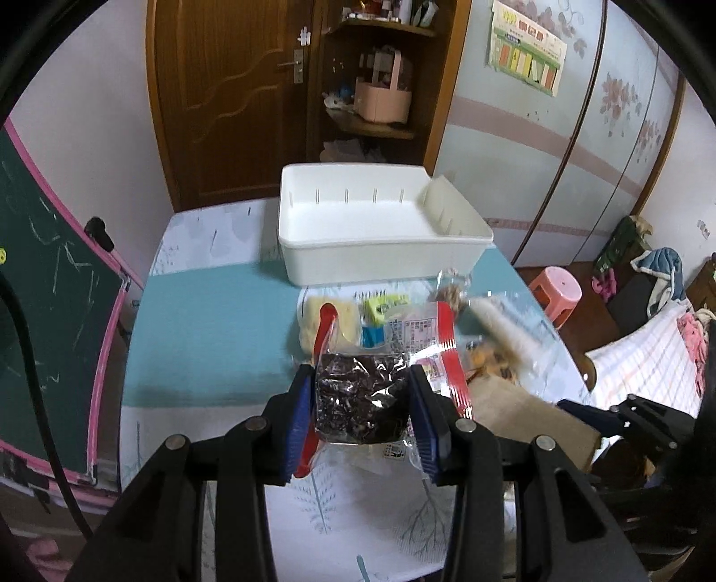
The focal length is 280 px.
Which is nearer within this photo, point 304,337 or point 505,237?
point 304,337

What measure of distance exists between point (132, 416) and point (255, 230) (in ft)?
1.183

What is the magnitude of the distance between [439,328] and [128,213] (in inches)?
52.70

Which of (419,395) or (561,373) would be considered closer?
(419,395)

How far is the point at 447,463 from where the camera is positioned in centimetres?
6.6

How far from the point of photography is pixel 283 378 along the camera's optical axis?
0.967 ft

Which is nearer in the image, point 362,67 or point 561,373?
point 561,373

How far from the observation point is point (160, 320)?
1.044 feet

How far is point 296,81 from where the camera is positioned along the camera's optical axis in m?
0.997

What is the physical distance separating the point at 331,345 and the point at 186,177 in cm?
164.3

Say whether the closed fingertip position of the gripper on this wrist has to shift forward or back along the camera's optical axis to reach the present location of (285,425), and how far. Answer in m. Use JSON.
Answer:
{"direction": "back", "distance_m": 0.052}

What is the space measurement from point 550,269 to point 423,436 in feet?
4.502

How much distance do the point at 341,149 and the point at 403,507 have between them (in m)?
1.353

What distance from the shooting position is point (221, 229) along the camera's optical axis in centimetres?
45.1

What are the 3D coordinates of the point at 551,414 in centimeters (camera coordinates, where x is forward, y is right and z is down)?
(13.1, 12.3, 7.0)

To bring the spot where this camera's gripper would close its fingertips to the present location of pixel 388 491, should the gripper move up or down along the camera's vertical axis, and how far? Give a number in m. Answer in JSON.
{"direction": "down", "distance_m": 0.152}

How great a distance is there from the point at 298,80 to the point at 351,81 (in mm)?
259

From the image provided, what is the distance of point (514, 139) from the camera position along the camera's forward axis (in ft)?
2.728

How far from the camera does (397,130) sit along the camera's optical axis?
2.755 feet

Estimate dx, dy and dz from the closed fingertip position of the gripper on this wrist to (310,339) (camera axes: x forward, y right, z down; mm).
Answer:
(152, -47, 3)

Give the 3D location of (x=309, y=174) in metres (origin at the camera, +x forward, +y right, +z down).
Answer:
(0.468, -0.087, -0.241)

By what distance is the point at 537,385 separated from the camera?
0.312 m

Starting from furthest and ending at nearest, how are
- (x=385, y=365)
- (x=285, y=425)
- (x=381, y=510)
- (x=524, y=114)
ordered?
1. (x=524, y=114)
2. (x=381, y=510)
3. (x=385, y=365)
4. (x=285, y=425)

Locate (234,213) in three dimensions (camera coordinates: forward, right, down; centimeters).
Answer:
(48.6, -24.0, -17.7)

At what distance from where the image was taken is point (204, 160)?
119.8 centimetres

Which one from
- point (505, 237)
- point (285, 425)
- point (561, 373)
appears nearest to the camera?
point (285, 425)

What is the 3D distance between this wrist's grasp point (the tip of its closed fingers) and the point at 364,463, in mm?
170
